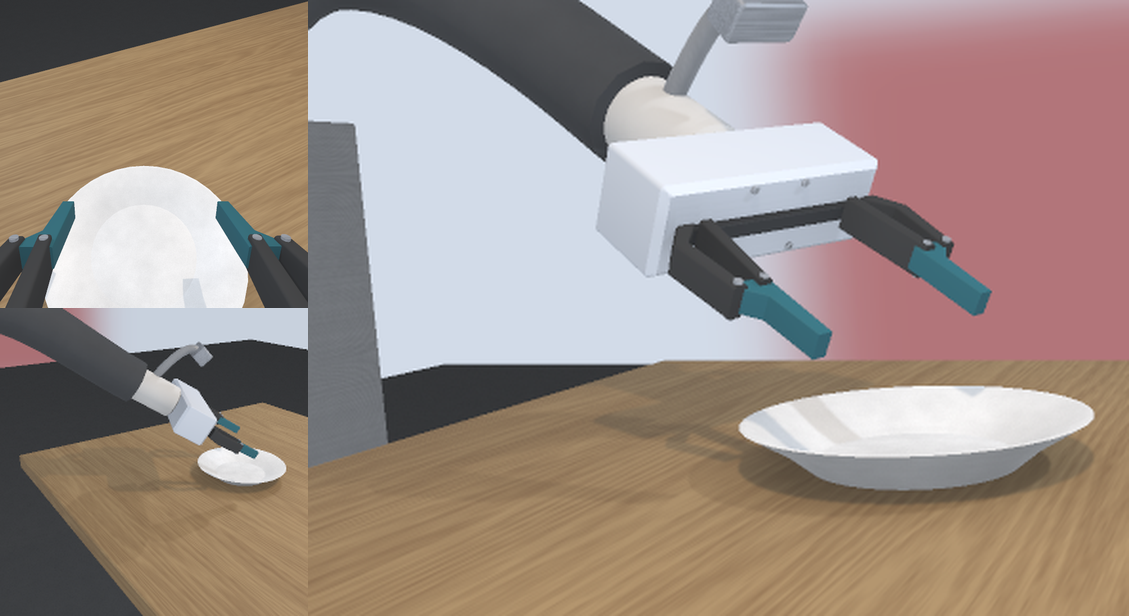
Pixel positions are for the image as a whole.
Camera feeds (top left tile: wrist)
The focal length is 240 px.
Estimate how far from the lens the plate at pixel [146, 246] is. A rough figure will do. Close to 21 centimetres.
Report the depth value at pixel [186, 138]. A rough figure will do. Its depth is about 31 centimetres.
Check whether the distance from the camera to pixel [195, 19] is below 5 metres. Yes.
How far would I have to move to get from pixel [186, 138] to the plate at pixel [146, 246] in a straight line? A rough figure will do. ~15 centimetres
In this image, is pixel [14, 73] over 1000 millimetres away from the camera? Yes.
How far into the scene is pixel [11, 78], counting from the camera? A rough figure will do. It's roughly 171 centimetres from the lens.
